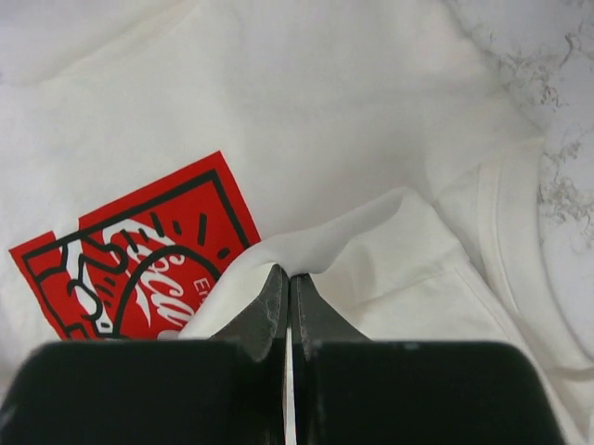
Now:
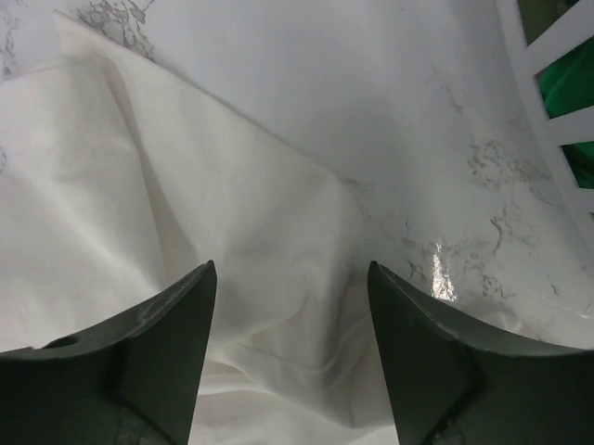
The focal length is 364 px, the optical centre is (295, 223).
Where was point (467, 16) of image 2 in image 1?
out of view
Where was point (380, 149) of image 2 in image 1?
out of view
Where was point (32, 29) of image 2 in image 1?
out of view
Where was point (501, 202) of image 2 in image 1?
[580, 18]
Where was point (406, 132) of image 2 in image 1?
out of view
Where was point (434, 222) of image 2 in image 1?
[515, 36]
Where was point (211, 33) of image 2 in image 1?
out of view
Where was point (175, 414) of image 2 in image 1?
on the gripper
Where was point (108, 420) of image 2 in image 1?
on the gripper
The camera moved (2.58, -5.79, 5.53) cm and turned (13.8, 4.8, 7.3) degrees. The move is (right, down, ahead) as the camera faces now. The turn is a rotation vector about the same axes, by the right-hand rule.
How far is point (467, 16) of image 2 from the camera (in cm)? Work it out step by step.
In image 1: out of view, so can't triangulate
Depth by eye ≈ 13.6 cm
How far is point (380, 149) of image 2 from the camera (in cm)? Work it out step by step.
In image 1: out of view, so can't triangulate
Depth by eye ≈ 14.8 cm
